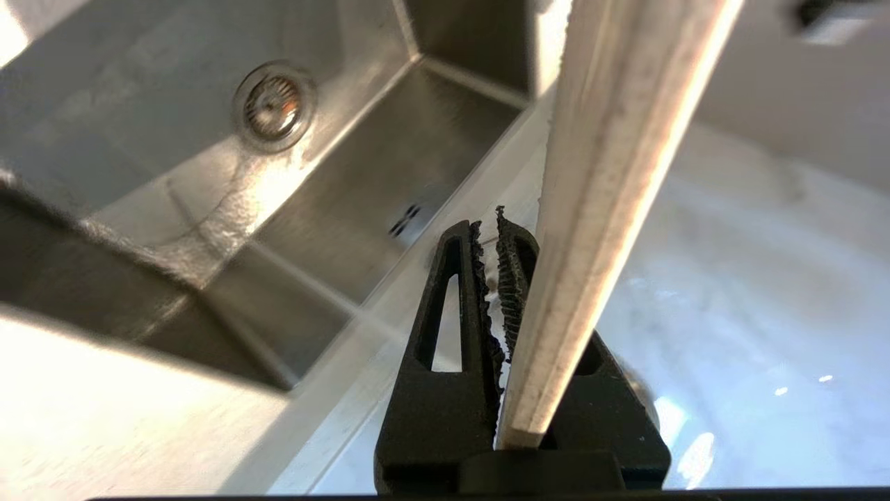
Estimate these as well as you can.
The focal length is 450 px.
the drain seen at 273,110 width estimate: 104 mm
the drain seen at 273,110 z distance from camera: 556 mm
